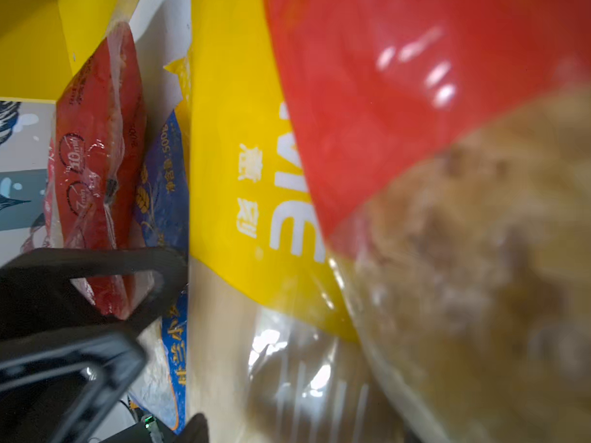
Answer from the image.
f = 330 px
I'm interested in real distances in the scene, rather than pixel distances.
How much is the distance from the spot at x=73, y=270 to the spot at x=244, y=211?
=> 110 millimeters
What distance separates the spot at x=308, y=250 from the camera?
=> The camera is 77 millimeters from the spot at x=308, y=250.
Determine whether the spot at x=244, y=211 is positioned at a distance of less than 50 millimeters from the camera.
=> no
I need to know if the spot at x=73, y=270 is closer than 70 millimeters to the camera.
=> no
